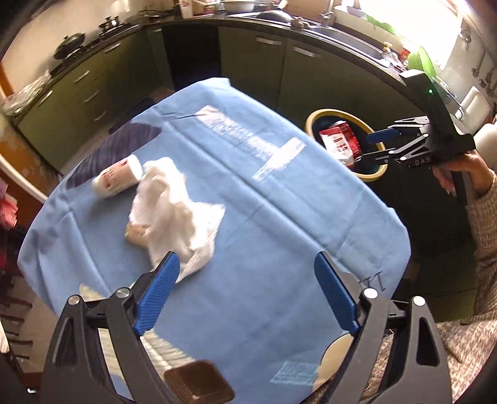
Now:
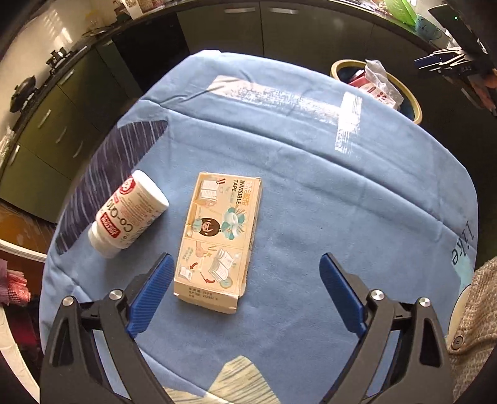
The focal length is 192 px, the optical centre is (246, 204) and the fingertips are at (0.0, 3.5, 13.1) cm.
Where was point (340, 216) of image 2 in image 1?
[233, 220]
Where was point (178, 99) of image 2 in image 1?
[174, 116]
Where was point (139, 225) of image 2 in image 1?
[122, 185]
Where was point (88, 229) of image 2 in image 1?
[92, 179]
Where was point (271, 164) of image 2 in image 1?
[205, 176]
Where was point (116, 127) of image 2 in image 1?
[131, 121]
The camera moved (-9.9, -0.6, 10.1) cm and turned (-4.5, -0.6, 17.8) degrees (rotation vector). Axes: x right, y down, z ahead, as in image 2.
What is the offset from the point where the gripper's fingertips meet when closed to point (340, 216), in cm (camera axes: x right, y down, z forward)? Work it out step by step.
Match in image 1: (233, 220)
Lens distortion: too large to triangulate
Depth ≈ 16.1 cm
Right of the camera ≈ 8.7 cm
Down from the camera ≈ 1.1 cm
Offset = (right, down, depth) - fingertips = (8.7, 1.1, 16.1) - (0.0, 3.5, 13.1) = (8.7, -2.4, 3.0) cm
Between the fingers? no
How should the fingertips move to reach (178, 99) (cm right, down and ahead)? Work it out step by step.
Match in image 1: (174, 116)
Lens distortion: too large to triangulate
Depth ≈ 22.1 cm
Right of the camera ≈ -9.3 cm
Down from the camera ≈ -14.3 cm
Offset = (right, down, depth) - fingertips = (-9.3, -14.3, 22.1) - (0.0, 3.5, 13.1) = (-9.3, -17.8, 9.0) cm
Between the fingers? no
